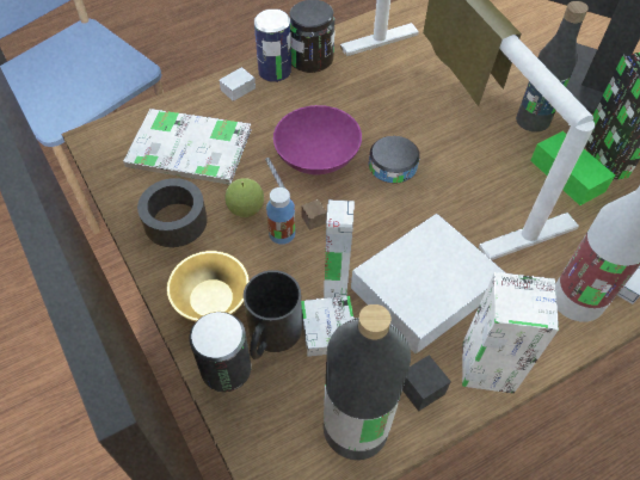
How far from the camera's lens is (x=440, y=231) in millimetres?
995

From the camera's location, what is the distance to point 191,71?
2.67 m

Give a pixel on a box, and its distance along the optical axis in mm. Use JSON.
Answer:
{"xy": [631, 112], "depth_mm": 1028}

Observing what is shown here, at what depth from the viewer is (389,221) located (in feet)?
3.50

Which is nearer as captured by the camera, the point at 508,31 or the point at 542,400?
the point at 508,31

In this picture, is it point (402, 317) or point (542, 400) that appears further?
point (542, 400)

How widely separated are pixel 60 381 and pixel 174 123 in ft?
3.50

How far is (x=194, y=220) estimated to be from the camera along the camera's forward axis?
100.7cm

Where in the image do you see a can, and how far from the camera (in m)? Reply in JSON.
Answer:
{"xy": [221, 351], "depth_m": 0.805}

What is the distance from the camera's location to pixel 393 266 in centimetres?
95.6

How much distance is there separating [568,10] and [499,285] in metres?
0.49

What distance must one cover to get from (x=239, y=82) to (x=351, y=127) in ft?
0.80

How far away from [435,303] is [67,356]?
0.67m

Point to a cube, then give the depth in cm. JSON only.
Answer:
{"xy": [425, 383], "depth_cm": 85.3}

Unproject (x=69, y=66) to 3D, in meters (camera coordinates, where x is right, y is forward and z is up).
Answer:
(-0.793, 1.990, 0.551)

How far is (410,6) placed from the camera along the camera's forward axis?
1.40 m

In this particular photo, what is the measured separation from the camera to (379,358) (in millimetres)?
630

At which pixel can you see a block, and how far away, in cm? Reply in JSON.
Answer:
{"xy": [584, 174], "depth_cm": 107.5}

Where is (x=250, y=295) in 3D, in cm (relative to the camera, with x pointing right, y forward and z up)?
(-10.0, 90.1, -7.9)

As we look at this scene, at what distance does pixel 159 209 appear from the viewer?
107.4 centimetres
